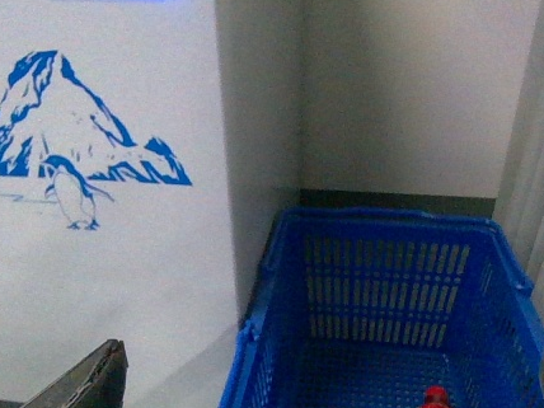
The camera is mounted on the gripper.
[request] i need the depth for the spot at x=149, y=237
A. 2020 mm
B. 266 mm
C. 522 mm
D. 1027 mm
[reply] C
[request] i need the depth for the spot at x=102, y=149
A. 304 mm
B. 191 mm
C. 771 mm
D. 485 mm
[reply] D
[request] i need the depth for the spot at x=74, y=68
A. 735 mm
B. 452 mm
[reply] B
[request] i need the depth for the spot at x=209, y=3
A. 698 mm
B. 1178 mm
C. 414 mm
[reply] C
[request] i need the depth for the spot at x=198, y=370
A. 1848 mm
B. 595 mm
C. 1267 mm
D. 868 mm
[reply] B
